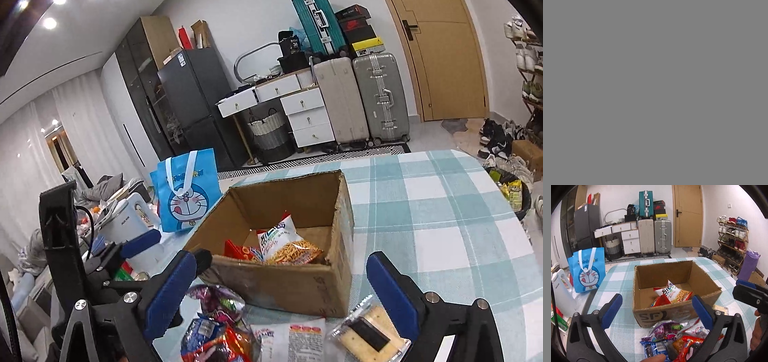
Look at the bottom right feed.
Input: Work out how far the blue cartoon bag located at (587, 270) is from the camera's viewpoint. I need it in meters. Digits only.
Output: 0.420
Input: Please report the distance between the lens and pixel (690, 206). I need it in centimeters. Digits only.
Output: 207.3
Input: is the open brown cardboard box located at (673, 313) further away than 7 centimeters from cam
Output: yes
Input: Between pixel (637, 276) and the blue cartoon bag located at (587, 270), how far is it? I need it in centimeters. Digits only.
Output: 41.5
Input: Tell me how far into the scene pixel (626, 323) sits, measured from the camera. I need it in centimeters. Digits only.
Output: 22.9
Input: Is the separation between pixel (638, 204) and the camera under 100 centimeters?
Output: no
